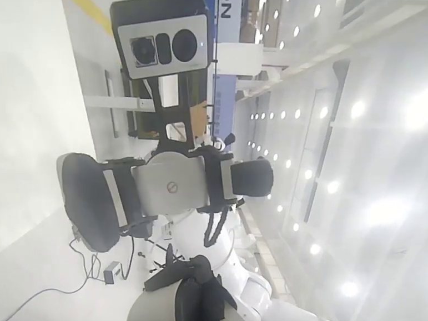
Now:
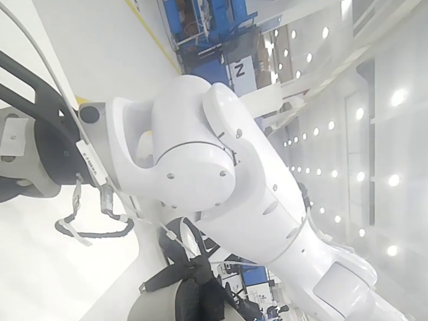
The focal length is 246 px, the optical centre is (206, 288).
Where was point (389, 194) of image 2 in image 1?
[325, 198]
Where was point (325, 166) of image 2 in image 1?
[282, 153]
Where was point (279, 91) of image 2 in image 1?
[260, 55]
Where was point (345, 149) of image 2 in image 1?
[303, 142]
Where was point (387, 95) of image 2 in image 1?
[350, 103]
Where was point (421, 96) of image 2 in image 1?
[374, 116]
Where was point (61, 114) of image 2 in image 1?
out of view
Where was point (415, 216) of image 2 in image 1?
[339, 224]
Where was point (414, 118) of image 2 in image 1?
[364, 134]
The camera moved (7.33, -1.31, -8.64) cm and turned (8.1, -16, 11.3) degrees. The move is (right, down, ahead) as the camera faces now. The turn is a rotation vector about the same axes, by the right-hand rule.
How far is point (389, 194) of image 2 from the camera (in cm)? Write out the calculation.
In image 1: (325, 198)
Lens distortion: small
Without the rotation = (325, 198) rotated by (-8.1, 16, -11.3) degrees = (394, 192)
Shift in x = 394 − 389 = 5 px, too small to triangulate
Estimated depth ≈ 486.0 cm
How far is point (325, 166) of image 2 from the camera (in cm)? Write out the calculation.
In image 1: (282, 153)
Lens distortion: small
Without the rotation = (282, 153) rotated by (-8.1, 16, -11.3) degrees = (329, 163)
Shift in x = 329 − 325 = 4 px, too small to triangulate
Estimated depth ≈ 615.6 cm
